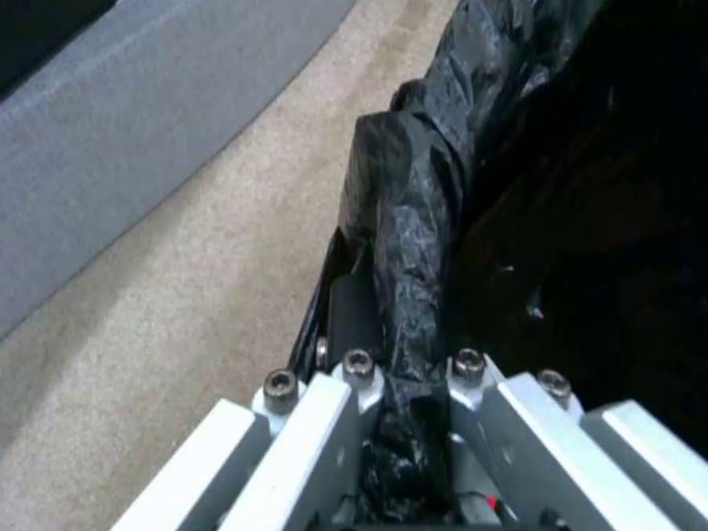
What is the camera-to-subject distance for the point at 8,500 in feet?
1.22

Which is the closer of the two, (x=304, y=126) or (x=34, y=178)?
(x=34, y=178)

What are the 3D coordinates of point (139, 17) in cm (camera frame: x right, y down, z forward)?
(-22.3, -19.4, 40.2)

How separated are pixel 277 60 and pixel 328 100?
0.301 feet

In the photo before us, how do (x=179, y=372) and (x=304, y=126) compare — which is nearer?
(x=179, y=372)

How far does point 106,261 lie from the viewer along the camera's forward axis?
1.592ft

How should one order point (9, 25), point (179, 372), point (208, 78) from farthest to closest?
1. point (208, 78)
2. point (179, 372)
3. point (9, 25)

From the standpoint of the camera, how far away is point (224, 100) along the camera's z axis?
0.53m

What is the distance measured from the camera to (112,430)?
404mm

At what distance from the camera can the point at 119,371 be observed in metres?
0.43

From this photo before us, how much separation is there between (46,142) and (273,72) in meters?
0.31

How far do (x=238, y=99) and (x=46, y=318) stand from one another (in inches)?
12.42

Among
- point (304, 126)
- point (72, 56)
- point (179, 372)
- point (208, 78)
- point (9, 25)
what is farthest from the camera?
point (304, 126)

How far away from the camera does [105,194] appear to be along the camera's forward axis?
0.45 meters

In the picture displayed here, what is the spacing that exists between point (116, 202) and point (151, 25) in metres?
0.16

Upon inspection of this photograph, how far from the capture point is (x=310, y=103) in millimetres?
625

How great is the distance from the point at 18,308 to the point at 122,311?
0.10 metres

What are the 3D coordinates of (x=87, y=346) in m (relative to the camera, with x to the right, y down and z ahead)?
(-0.306, 0.070, 0.440)

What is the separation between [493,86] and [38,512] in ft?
1.58

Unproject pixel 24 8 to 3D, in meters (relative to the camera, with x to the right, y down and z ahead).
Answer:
(-0.276, -0.162, 0.322)

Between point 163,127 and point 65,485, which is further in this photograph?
point 163,127

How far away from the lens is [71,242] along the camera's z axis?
44.5 cm

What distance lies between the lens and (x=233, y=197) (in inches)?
21.26
